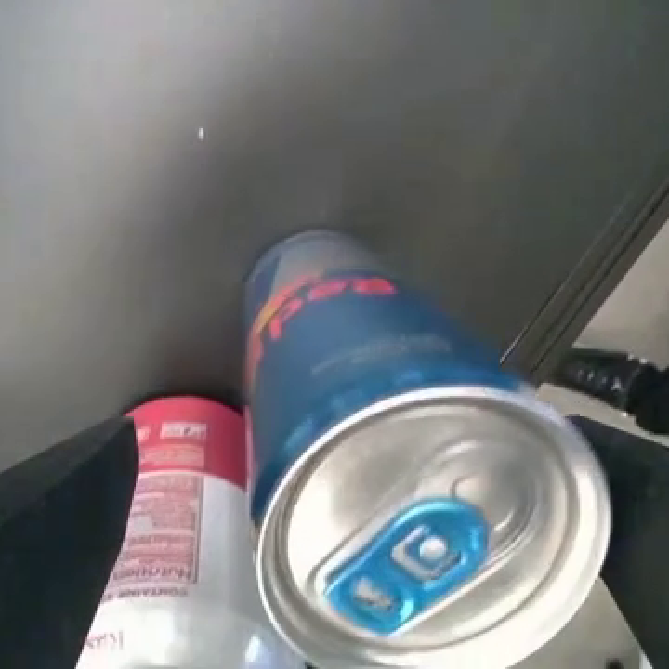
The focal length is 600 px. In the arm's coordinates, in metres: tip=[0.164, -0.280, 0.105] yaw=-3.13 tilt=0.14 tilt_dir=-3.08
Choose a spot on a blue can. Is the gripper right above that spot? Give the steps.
Blue can: at (385, 398)
Where the gripper would land: (343, 446)
Error right in the image ≈ -0.001 m
Error up in the image ≈ 0.022 m
Image right, in the arm's axes = (cos(yaw), sin(yaw)) = (cos(-3.13), sin(-3.13)) = (-1.000, -0.012)
Image up, in the arm's axes = (-sin(yaw), cos(yaw)) = (0.012, -1.000)
Move = error right × image right + error up × image up = -0.001 × (-1.000, -0.012) + 0.022 × (0.012, -1.000) = (0.001, -0.022) m
New position = tip + move = (0.164, -0.280) + (0.001, -0.022) = (0.165, -0.302) m
Distance to move = √(0.001² + (-0.022)²) = 0.022 m
Lined up (within 0.02 m)? 0.022 ≥ 0.02, so no
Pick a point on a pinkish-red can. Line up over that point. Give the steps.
Pinkish-red can: at (175, 511)
Where the gripper would land: (343, 446)
Error right in the image ≈ -0.033 m
Error up in the image ≈ -0.033 m
Image right, in the arm's axes = (cos(yaw), sin(yaw)) = (cos(-3.13), sin(-3.13)) = (-1.000, -0.012)
Image up, in the arm's axes = (-sin(yaw), cos(yaw)) = (0.012, -1.000)
Move = error right × image right + error up × image up = -0.033 × (-1.000, -0.012) + (-0.033) × (0.012, -1.000) = (0.033, 0.033) m
New position = tip + move = (0.164, -0.280) + (0.033, 0.033) = (0.197, -0.247) m
Distance to move = √(0.033² + 0.033²) = 0.047 m
Lined up to begin with (within 0.02 m)? 0.047 ≥ 0.02, so no
